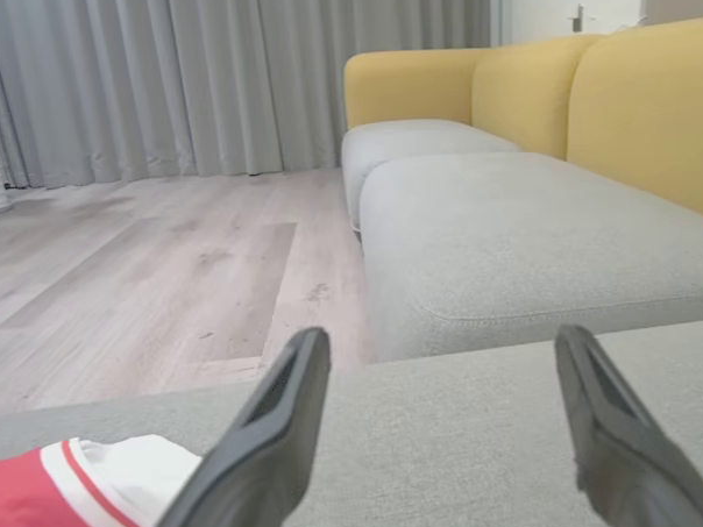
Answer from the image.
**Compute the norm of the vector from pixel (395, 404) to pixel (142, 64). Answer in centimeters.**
356.2 centimeters.

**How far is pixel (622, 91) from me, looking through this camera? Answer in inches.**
49.9 inches.

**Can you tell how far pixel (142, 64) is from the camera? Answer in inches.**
138.1 inches.

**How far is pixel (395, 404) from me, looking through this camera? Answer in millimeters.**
383 millimeters.

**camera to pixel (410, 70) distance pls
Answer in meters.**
2.677 meters.

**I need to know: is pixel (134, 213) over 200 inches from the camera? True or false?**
False.

